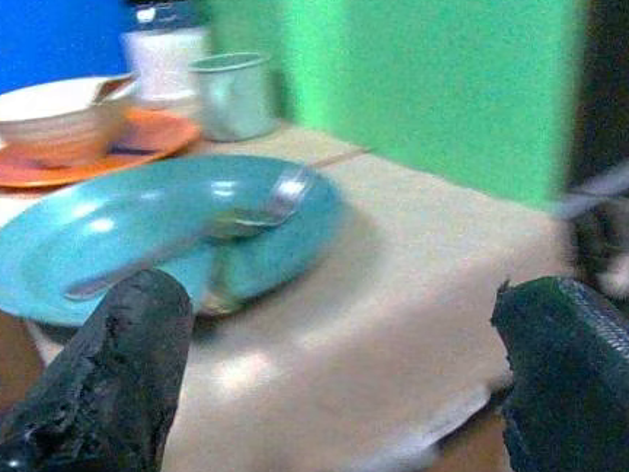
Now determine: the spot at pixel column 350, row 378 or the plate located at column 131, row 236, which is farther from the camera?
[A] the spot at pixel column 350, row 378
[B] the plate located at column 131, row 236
B

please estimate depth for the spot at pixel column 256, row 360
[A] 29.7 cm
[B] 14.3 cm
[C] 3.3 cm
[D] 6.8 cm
A

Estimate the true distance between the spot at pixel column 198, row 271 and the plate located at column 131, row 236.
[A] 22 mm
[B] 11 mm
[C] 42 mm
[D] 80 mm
D

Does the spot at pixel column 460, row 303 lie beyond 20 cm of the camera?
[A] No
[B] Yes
B

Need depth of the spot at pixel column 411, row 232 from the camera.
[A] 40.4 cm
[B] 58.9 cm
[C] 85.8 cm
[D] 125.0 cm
A

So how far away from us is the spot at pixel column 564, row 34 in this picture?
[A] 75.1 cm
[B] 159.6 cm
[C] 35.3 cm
C

